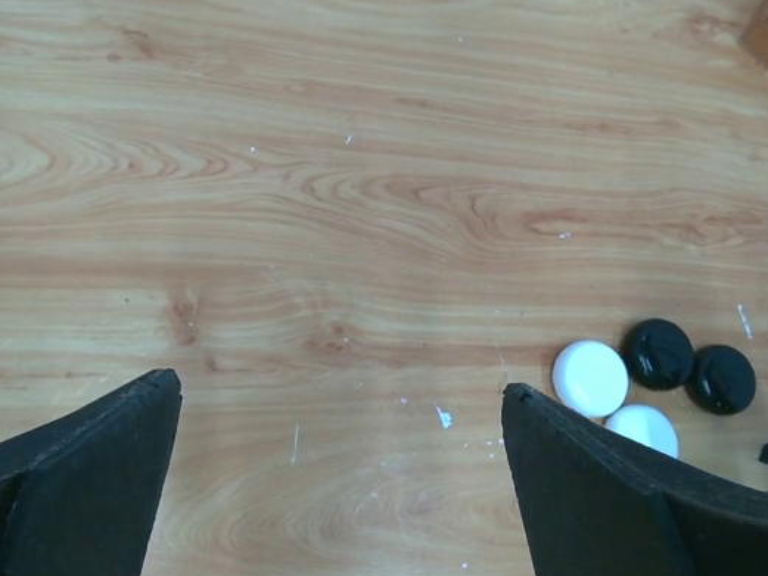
Question: Are my finger tips less than 21 in off from the black puck at (x=721, y=386)?
(1) Yes (2) No
Answer: (1) Yes

